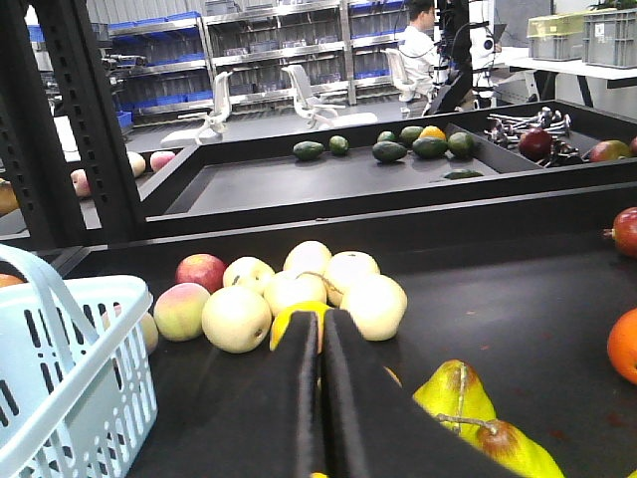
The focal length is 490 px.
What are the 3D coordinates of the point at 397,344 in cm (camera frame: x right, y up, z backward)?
(10.1, -14.7, -60.3)

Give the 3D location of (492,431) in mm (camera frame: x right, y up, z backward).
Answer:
(125, -146, -349)

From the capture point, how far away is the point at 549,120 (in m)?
1.469

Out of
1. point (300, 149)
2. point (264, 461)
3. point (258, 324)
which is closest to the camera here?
point (264, 461)

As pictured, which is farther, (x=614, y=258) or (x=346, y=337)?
(x=614, y=258)

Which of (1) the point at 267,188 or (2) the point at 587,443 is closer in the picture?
(2) the point at 587,443

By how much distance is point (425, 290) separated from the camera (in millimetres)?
718

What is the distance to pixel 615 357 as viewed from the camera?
1.600ft

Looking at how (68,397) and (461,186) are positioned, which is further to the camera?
(461,186)

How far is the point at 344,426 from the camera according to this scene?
0.077 metres

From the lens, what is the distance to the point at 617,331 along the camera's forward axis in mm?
489

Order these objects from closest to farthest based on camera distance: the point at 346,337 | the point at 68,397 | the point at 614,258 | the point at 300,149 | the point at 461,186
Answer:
the point at 346,337, the point at 68,397, the point at 614,258, the point at 461,186, the point at 300,149

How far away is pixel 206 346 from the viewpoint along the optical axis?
654mm

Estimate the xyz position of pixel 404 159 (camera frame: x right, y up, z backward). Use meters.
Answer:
(0.256, 0.183, -1.403)

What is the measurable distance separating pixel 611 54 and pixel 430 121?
45.23 inches

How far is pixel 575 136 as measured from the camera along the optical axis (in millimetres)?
1382

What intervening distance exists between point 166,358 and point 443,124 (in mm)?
1224

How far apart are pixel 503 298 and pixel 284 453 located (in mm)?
666

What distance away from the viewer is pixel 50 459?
0.348 metres

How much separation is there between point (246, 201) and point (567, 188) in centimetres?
70.4

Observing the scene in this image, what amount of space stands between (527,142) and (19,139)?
1084 millimetres

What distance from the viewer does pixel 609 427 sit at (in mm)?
447

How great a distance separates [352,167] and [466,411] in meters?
1.034
